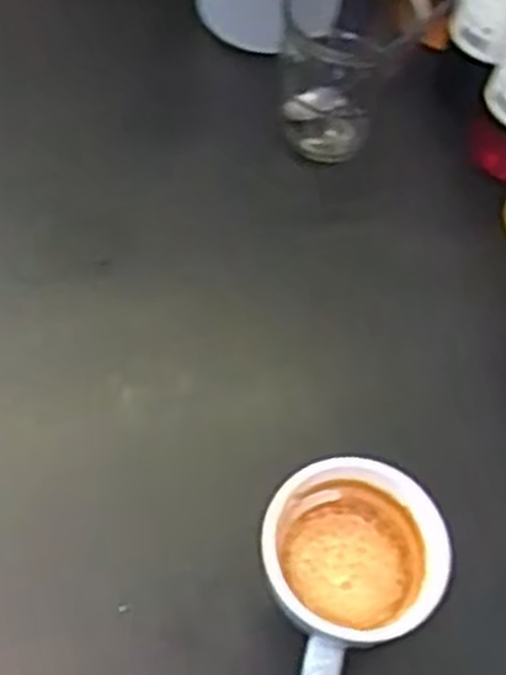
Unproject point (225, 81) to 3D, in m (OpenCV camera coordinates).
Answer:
(-0.020, -0.189, 0.678)

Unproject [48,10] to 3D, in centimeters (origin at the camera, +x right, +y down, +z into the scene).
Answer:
(-16.0, -25.7, 71.1)

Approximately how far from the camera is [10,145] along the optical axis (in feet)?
2.088

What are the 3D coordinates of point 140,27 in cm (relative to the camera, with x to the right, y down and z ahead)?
(-8.5, -23.7, 69.6)

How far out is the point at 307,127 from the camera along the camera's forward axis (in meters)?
0.638

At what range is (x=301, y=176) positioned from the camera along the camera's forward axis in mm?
638

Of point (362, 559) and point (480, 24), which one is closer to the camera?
point (362, 559)

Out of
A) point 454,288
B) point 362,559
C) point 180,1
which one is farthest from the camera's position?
point 180,1

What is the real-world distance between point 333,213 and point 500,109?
4.91 inches

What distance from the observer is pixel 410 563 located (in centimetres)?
45.4

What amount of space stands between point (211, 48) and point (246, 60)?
0.030 meters

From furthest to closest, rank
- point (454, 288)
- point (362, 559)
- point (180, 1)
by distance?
point (180, 1) → point (454, 288) → point (362, 559)

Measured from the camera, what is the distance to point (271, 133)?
2.129 feet

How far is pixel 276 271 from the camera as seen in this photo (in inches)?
23.79

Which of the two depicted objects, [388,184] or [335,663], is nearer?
[335,663]

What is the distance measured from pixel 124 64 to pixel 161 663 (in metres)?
0.432

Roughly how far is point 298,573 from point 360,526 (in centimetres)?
3.9

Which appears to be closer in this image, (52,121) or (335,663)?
(335,663)

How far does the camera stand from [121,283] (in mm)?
584

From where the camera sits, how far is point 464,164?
2.100 feet

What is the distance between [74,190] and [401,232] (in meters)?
0.221

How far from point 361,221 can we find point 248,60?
0.160 metres

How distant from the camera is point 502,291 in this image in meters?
0.604
